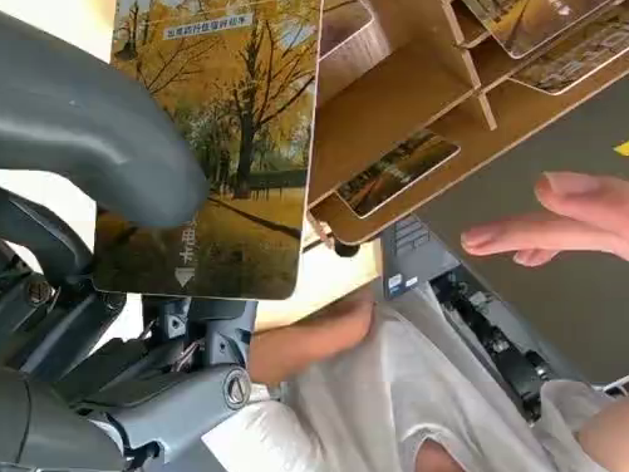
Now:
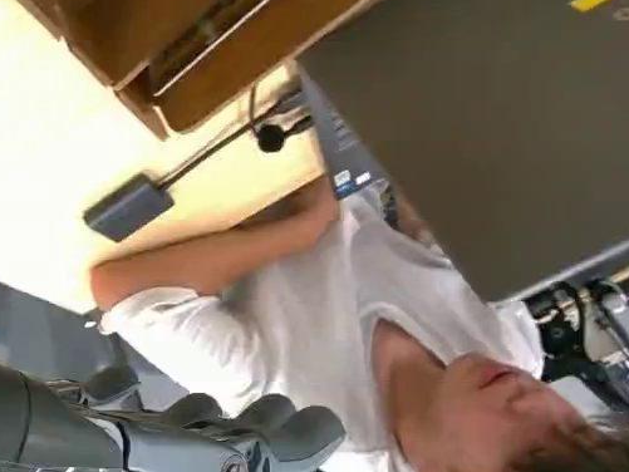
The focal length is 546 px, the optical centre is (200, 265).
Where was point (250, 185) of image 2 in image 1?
[318, 284]
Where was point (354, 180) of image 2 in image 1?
[404, 282]
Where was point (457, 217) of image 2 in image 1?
[553, 316]
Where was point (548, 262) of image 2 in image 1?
out of view
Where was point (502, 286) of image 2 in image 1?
[604, 372]
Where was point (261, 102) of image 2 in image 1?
hidden
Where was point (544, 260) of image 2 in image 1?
out of view
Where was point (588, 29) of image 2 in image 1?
out of view
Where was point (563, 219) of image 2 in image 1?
out of view
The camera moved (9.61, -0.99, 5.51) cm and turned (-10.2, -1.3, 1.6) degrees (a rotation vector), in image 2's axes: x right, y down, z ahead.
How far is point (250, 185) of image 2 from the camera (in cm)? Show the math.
In image 1: (318, 284)
Lens distortion: small
Corrected for the turn = (318, 284) rotated by (10.2, 1.3, -1.6) degrees = (331, 183)
Parallax in x = 331 - 250 = 81 px
Pixels from centre = 331 - 200 = 131 px
Depth = (focal length * move right - pixels from centre * move ahead) / parallax = (546 * 9.61 - 131 * 5.51) / 81 = (5247.06 - 721.81) / 81 = 4525.25 / 81 = 55.9 cm
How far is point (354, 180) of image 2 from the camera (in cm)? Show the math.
In image 1: (404, 282)
Lens distortion: small
Corrected for the turn = (404, 282) rotated by (10.2, 1.3, -1.6) degrees = (420, 178)
Parallax in x = 420 - 354 = 66 px
Pixels from centre = 420 - 200 = 220 px
Depth = (focal length * move right - pixels from centre * move ahead) / parallax = (546 * 9.61 - 220 * 5.51) / 66 = (5247.06 - 1212.2) / 66 = 4034.86 / 66 = 61.1 cm
